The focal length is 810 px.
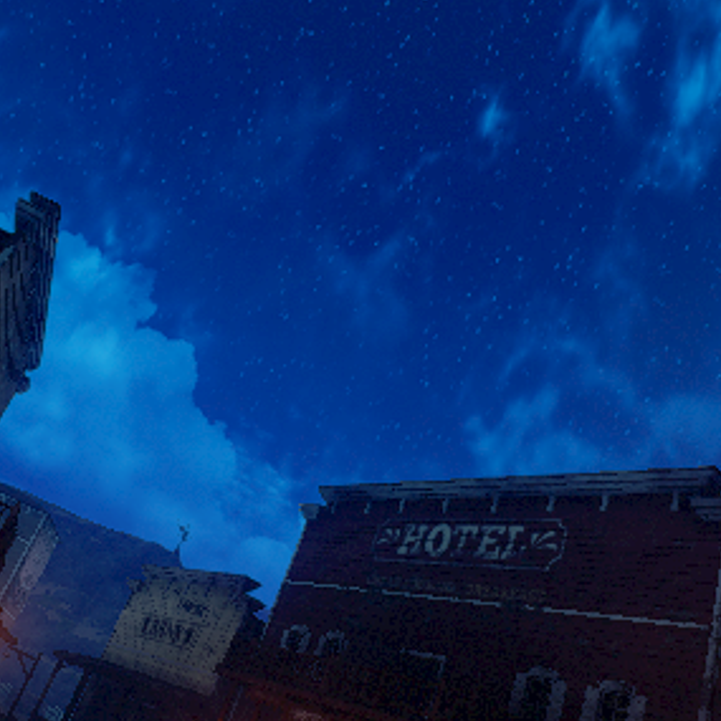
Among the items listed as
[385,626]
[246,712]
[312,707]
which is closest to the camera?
[312,707]

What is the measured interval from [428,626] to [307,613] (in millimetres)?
5715

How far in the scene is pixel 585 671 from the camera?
2090 cm

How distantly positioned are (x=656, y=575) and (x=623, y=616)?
1.26 m

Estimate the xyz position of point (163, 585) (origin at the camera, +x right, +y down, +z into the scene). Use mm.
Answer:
(-9440, 10552, 36956)

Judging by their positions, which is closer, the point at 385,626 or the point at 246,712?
the point at 385,626

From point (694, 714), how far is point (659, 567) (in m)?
3.54

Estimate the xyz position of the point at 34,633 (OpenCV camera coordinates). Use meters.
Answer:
(-29.16, 24.28, 68.20)

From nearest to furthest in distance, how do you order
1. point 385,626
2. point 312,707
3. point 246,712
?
point 312,707
point 385,626
point 246,712

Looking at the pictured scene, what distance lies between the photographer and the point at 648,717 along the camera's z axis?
63.4 ft

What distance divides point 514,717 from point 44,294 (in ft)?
60.0

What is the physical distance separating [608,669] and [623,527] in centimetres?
371

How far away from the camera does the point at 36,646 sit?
6701 centimetres

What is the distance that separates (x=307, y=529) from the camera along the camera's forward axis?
105ft

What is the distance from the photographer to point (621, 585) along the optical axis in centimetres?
2165

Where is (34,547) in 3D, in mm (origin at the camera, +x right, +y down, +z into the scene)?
(-21397, 12233, 49954)

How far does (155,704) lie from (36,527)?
70.1 ft

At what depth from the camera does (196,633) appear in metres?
32.9

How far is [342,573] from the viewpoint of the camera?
29052mm

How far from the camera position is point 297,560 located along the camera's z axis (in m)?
31.3

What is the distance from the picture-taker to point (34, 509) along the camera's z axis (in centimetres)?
4940

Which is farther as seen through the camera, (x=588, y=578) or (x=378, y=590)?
(x=378, y=590)
